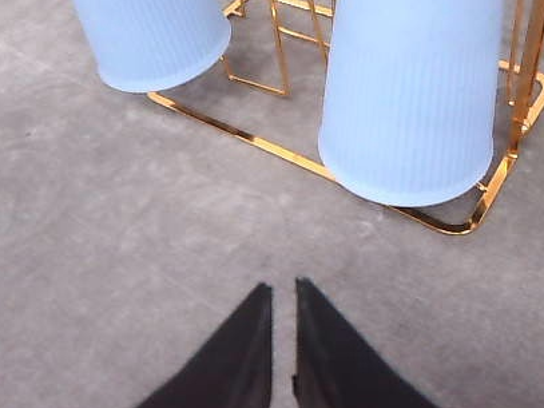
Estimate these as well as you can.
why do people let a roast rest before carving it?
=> resting helps the meat hold on to its juices when you slice it.
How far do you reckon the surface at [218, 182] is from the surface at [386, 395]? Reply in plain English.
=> Approximately 267 mm.
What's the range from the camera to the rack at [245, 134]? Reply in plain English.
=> Roughly 363 mm.
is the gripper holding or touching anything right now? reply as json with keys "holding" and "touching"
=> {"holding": null, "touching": null}
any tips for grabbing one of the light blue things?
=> grip gently and lift it straight up
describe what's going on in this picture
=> two ribbed, pale items sit at a shiny metal wire frame near the top of the view, on a mottled grey surface. a pair of dark gripper fingers points up from the bottom edge, with empty surface between them and the frame.
